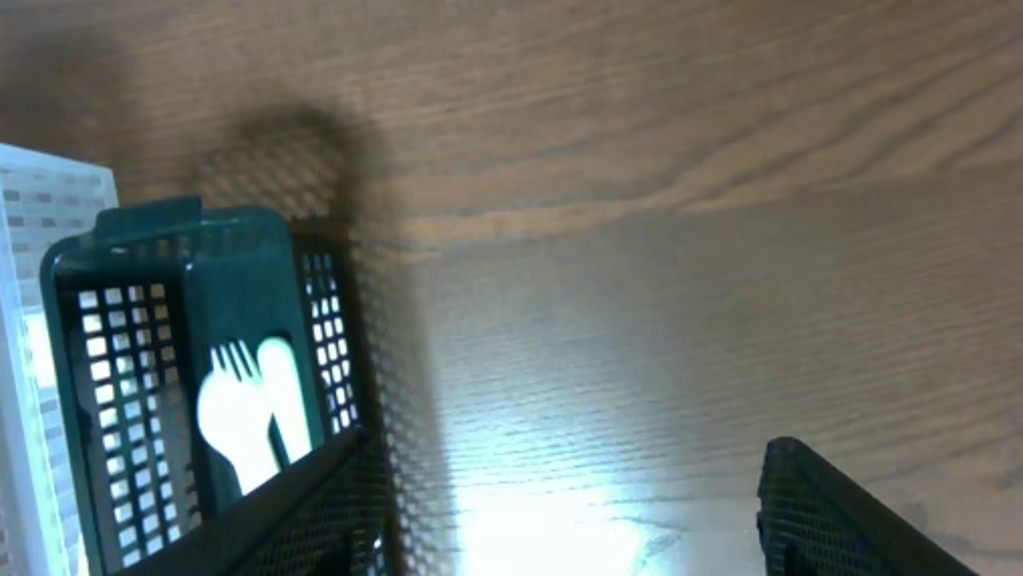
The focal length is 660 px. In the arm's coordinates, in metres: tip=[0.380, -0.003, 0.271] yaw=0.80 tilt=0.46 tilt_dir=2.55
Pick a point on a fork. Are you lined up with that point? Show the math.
Fork: pixel (232, 391)
Where the gripper would land: (611, 316)
Error right in the picture ≈ -0.223 m
Error up in the picture ≈ -0.048 m
Picture right, in the arm's axes = (cos(yaw), sin(yaw)) = (cos(0.80), sin(0.80)) = (0.697, 0.717)
Picture up, in the arm's axes = (-sin(yaw), cos(yaw)) = (-0.717, 0.697)
Move = error right × picture right + error up × picture up = -0.223 × (0.697, 0.717) + (-0.048) × (-0.717, 0.697) = (-0.121, -0.193) m
Target = tip + move = (0.380, -0.003) + (-0.121, -0.193) = (0.259, -0.196) m
Length of the move = √((-0.121)² + (-0.193)²) = 0.228 m
Lined up (within 0.02 m)? 0.228 ≥ 0.02, so no
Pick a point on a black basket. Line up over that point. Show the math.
Black basket: pixel (186, 278)
Where the gripper would land: (611, 316)
Error right in the picture ≈ -0.255 m
Error up in the picture ≈ 0.019 m
Picture right, in the arm's axes = (cos(yaw), sin(yaw)) = (cos(0.80), sin(0.80)) = (0.697, 0.717)
Picture up, in the arm's axes = (-sin(yaw), cos(yaw)) = (-0.717, 0.697)
Move = error right × picture right + error up × picture up = -0.255 × (0.697, 0.717) + 0.019 × (-0.717, 0.697) = (-0.191, -0.170) m
Target = tip + move = (0.380, -0.003) + (-0.191, -0.170) = (0.189, -0.173) m
Length of the move = √((-0.191)² + (-0.170)²) = 0.256 m
Lined up to begin with (within 0.02 m)? 0.256 ≥ 0.02, so no
